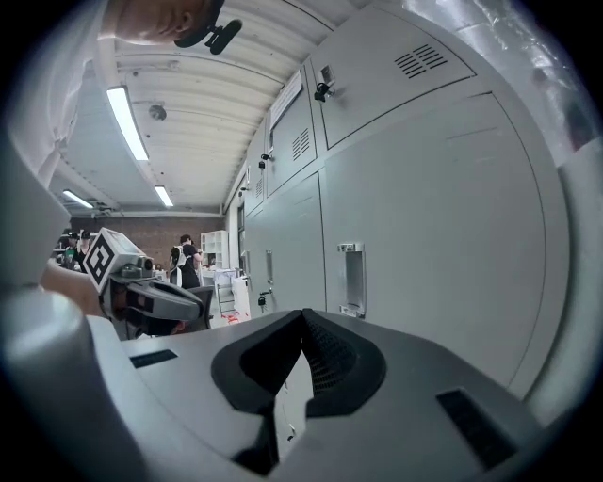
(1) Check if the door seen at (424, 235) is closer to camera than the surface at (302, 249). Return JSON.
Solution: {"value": true}
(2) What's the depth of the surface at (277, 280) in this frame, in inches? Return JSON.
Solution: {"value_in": 15.7}
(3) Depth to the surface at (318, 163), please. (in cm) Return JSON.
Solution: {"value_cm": 25.9}
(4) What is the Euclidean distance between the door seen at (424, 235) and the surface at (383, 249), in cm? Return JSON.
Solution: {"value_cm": 5.2}
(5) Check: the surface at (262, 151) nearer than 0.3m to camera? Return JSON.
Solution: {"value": false}
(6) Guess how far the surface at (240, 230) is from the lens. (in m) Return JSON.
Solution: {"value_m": 3.443}
